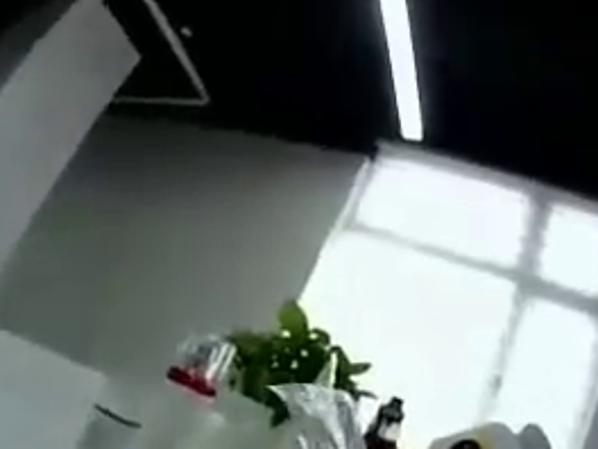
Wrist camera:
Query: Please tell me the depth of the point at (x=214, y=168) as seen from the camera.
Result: about 10.6 feet
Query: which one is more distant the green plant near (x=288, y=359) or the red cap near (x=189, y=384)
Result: the green plant
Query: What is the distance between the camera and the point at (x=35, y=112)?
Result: about 8.0 feet
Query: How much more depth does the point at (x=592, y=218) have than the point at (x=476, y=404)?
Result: about 1.2 feet
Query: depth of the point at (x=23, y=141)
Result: about 8.0 feet
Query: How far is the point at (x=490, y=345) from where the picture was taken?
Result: about 7.6 feet
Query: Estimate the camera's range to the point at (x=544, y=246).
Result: about 8.3 feet
